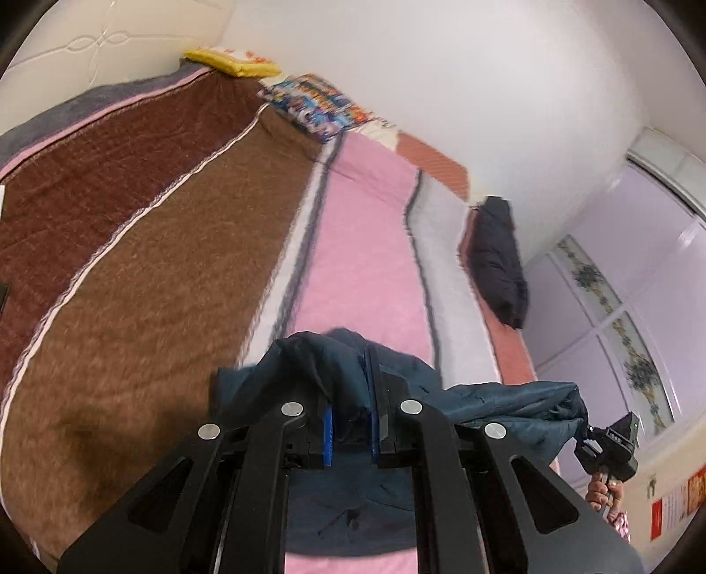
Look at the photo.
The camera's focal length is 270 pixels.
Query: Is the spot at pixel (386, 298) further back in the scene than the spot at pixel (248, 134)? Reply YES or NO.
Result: NO
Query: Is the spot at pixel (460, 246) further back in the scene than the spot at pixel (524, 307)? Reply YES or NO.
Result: YES
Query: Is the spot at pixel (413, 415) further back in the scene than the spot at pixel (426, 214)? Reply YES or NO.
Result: NO
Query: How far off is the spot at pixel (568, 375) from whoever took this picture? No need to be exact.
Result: approximately 1282 millimeters
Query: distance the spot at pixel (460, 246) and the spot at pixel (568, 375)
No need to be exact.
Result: approximately 1174 millimeters
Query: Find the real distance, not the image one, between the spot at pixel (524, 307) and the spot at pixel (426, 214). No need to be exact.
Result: approximately 622 millimeters
